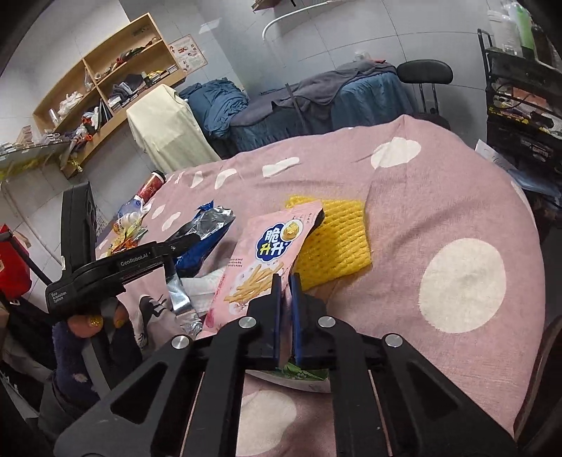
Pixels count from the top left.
Operator: Tell me by how much point [198, 118] is farther from the camera than point [287, 300]. Use a full sentence.
Robot: The camera's distance to point [198, 118] is greater than its distance to point [287, 300] by 1839 mm.
Operator: How far from the camera would you say point [172, 390] is? Use a full sentence.
Robot: The camera's distance to point [172, 390] comes out to 44 mm.
Operator: Roughly how far is point [198, 118] from point [383, 253] in the actual scene? Use a full sentence.
Robot: A straight line from point [198, 118] to point [383, 253] would be 2352 mm long.
Operator: Camera distance of point [179, 283]? Use a full sentence.
Robot: In this image, the depth of point [179, 283] is roughly 173 mm.
